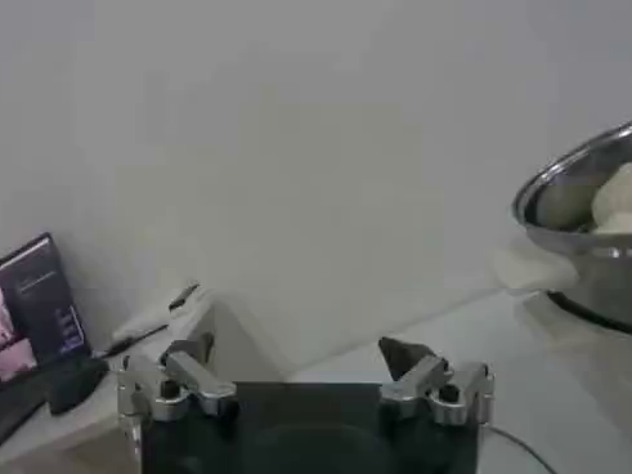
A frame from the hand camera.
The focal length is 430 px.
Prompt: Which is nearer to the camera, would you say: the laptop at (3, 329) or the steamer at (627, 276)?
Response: the steamer

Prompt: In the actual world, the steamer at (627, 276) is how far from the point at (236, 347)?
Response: 66.1 cm

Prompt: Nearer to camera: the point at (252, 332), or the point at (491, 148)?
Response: the point at (491, 148)

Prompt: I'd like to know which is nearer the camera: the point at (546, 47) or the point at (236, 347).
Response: the point at (546, 47)

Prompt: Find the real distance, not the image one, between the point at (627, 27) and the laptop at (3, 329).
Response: 116.9 cm

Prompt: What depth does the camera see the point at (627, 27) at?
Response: 61.7 cm

